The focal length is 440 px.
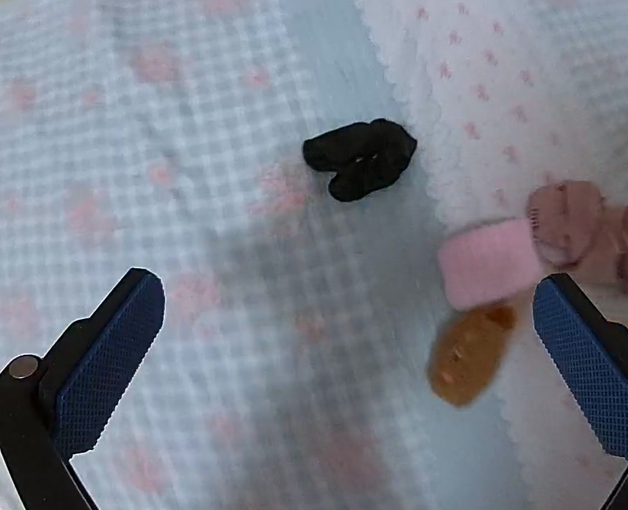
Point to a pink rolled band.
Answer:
(483, 265)

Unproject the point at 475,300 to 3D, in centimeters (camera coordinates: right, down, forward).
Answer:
(12.6, 4.0, 33.3)

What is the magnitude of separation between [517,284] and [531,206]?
74 millimetres

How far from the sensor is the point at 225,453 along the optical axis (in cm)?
32.5

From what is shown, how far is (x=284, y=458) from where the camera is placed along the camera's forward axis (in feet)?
1.055

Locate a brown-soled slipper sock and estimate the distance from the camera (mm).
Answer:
(469, 356), 313 mm

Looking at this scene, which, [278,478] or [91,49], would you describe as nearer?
[278,478]

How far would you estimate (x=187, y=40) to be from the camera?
1.412 feet

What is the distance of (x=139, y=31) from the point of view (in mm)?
435

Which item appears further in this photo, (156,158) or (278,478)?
(156,158)

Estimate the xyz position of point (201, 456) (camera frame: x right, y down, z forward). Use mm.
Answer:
(-92, 167, 325)

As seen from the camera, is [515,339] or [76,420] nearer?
[76,420]

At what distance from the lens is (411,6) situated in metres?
0.425

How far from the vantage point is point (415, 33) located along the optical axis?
1.360 ft

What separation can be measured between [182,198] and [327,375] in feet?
0.645

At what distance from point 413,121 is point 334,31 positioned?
14.0cm

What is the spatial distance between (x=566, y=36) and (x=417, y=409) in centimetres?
43.2

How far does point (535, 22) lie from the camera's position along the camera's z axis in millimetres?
411

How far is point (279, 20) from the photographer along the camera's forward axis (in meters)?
0.432
